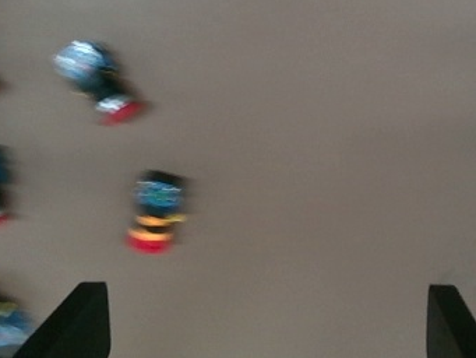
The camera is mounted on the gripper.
How far must I translate sideways so my jaws align with the red buttons @ (154, 210)? Answer in a sentence.
Measured sideways from the fingers, the position of the red buttons @ (154, 210) is 5.2 inches to the left.
What's the approach distance from the fingertips to the red buttons @ (154, 210)? Answer in a sentence.
In the gripper's forward direction, the gap from the tips to the red buttons @ (154, 210) measures 13.7 inches.
